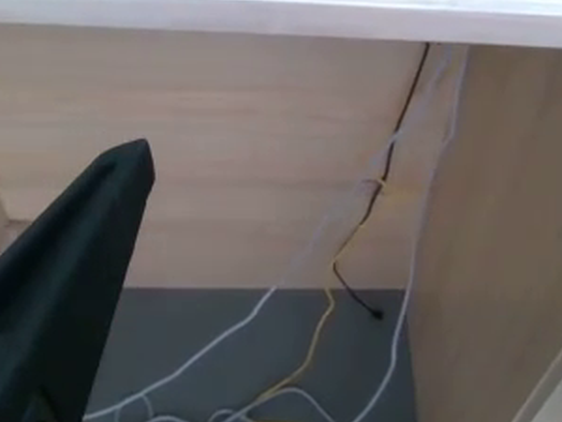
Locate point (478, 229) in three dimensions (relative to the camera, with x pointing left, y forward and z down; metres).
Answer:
(-0.254, 0.780, 0.025)

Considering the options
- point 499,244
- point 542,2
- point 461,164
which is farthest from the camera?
point 461,164

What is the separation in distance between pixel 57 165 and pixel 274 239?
38.7 centimetres

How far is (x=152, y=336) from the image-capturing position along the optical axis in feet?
3.938

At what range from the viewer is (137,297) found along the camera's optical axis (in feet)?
4.089

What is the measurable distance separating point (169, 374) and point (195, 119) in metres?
0.492

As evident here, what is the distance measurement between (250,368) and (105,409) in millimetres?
257

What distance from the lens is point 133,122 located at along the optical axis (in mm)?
948

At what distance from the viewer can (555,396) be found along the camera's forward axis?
583 mm

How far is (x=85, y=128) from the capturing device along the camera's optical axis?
37.84 inches

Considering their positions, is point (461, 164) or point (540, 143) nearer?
point (540, 143)

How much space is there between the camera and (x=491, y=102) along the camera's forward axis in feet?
2.391

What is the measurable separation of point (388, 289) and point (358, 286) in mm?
62

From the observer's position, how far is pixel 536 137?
60.0cm

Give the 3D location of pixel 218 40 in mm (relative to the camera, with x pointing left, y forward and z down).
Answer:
(84, 832, -228)

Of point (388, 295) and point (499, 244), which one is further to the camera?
point (388, 295)

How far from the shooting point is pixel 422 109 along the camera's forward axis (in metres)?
0.889

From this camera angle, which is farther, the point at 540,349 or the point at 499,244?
the point at 499,244

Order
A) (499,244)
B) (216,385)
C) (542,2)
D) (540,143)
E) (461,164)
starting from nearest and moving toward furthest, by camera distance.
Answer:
(542,2) < (540,143) < (499,244) < (461,164) < (216,385)

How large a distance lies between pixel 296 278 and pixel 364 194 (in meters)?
0.278

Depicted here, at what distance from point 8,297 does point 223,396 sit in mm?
1093

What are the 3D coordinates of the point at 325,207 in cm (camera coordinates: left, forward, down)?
(-7.6, 107.8, -0.6)

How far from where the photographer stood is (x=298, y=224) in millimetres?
1118
